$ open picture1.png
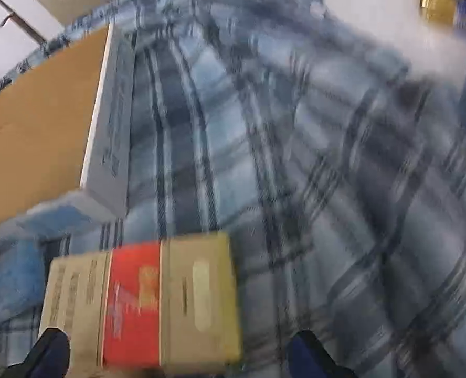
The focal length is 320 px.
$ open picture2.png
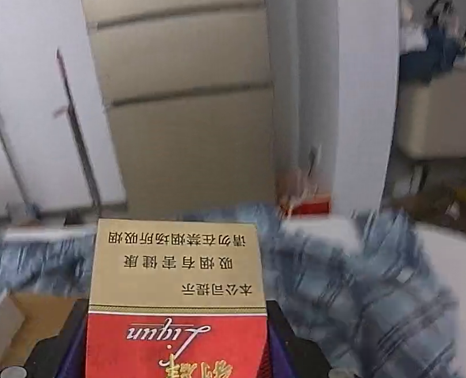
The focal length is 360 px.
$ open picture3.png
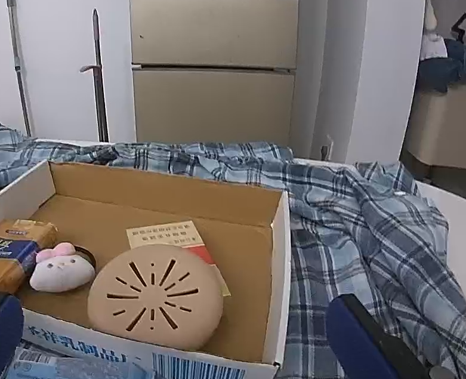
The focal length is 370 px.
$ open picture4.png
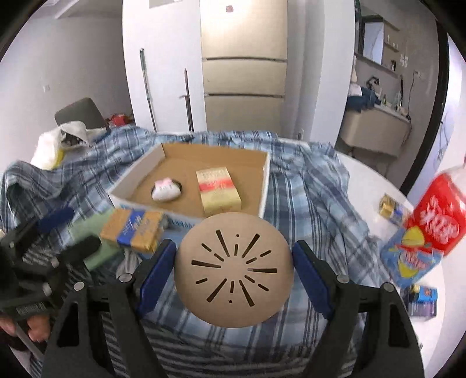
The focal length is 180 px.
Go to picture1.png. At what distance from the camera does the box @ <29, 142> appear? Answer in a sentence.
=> Relative to the camera, the box @ <29, 142> sits at a depth of 26.4cm.
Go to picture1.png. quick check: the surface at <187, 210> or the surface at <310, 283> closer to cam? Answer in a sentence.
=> Weighing the surface at <187, 210> against the surface at <310, 283> for camera distance, the nearer is the surface at <310, 283>.
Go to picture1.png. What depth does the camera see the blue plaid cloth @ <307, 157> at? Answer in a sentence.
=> The camera is separated from the blue plaid cloth @ <307, 157> by 14.2cm.
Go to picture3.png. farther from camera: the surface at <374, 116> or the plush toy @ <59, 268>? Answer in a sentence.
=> When the surface at <374, 116> and the plush toy @ <59, 268> are compared by camera distance, the farther is the surface at <374, 116>.
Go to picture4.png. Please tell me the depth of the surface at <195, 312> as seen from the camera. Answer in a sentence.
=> The surface at <195, 312> is at a depth of 9.1cm.
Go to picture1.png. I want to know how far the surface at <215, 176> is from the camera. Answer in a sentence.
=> The estimated depth of the surface at <215, 176> from the camera is 17.8cm.
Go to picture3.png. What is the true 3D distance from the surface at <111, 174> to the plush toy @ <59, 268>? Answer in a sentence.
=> The segment joining the surface at <111, 174> and the plush toy @ <59, 268> has a length of 13.0cm.
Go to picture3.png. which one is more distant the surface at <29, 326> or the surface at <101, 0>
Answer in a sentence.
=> Comparing how far the surface at <29, 326> and the surface at <101, 0> are from the camera, the farther is the surface at <101, 0>.
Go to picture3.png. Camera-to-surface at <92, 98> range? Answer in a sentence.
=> The camera is separated from the surface at <92, 98> by 162.6cm.
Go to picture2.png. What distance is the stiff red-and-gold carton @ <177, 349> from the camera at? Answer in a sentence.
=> Measured from the camera, the stiff red-and-gold carton @ <177, 349> is 9.2cm away.
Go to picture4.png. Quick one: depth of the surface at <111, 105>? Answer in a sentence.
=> Along the camera's viewing axis, the surface at <111, 105> is 235.1cm out.
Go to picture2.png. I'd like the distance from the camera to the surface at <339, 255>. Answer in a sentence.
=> From the lens, the surface at <339, 255> is about 30.9cm away.
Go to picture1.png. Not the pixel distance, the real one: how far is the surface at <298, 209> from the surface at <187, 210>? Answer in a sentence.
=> The surface at <298, 209> and the surface at <187, 210> are 5.9cm apart.
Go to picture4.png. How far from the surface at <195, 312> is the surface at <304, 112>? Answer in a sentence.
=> A string stretched from the surface at <304, 112> to the surface at <195, 312> would measure 156.4cm.
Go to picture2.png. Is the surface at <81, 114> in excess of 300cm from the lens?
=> no
